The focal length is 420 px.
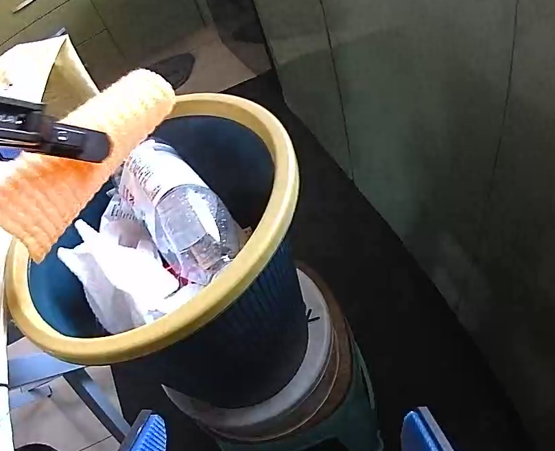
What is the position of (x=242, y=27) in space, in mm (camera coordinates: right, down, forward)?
(-109, -643, 1250)

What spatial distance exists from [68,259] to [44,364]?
184 mm

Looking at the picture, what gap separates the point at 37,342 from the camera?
225 millimetres

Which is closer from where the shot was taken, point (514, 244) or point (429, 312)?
point (514, 244)

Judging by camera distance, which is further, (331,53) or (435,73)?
(331,53)

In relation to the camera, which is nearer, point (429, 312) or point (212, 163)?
point (212, 163)

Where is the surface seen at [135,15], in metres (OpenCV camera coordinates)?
(-0.614, -0.967, 1.654)

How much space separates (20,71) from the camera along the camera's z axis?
1.356 feet

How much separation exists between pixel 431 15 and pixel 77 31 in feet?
5.534

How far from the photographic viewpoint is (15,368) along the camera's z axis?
1.164ft

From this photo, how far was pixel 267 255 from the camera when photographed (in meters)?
0.227

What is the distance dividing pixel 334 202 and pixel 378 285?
262 mm

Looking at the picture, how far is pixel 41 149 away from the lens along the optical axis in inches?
6.81

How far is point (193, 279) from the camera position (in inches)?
11.35

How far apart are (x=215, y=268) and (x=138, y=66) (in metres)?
1.878

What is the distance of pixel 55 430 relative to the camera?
0.916 meters

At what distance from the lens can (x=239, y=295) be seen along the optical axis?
0.727 ft

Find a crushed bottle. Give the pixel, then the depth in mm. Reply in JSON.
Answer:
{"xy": [190, 219], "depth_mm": 284}
